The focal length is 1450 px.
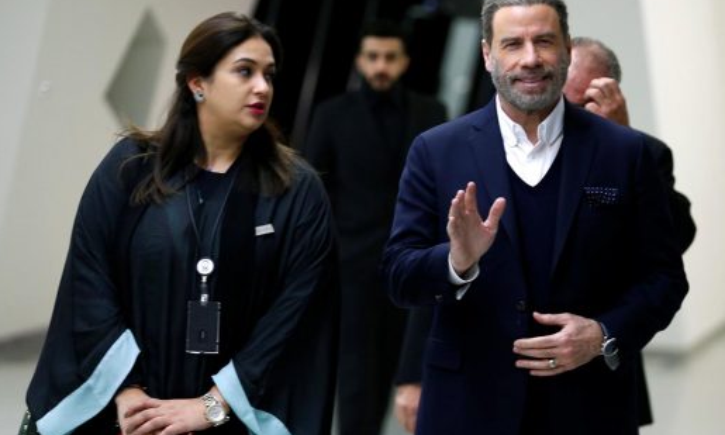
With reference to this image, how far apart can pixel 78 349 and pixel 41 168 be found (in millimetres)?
5719

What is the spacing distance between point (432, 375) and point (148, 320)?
0.71 m

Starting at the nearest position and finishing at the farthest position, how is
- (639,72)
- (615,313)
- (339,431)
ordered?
(615,313), (339,431), (639,72)

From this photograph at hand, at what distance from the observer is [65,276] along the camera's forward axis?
3.62 metres

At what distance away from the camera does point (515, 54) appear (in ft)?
10.9

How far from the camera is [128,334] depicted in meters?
3.53

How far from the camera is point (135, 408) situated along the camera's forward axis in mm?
3461

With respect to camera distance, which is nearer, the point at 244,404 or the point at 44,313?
the point at 244,404

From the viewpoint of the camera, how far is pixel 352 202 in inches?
270

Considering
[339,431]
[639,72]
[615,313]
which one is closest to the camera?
[615,313]

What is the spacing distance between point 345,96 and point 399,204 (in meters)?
3.57

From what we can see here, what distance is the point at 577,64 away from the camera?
4127mm

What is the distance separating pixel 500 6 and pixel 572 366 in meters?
0.85

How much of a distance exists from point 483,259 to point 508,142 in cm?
29

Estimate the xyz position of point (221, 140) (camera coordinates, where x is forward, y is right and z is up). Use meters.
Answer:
(3.71, -0.36, 0.20)

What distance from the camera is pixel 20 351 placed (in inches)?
367

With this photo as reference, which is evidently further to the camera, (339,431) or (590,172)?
(339,431)

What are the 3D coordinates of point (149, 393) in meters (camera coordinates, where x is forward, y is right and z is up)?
(3.54, -0.52, -0.43)

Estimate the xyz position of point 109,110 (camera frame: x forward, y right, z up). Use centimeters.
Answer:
(973, -169, 71)

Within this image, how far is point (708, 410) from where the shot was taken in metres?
8.67

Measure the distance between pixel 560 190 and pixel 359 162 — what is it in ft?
11.7

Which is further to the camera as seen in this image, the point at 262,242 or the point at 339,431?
the point at 339,431

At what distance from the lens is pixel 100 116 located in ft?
31.5
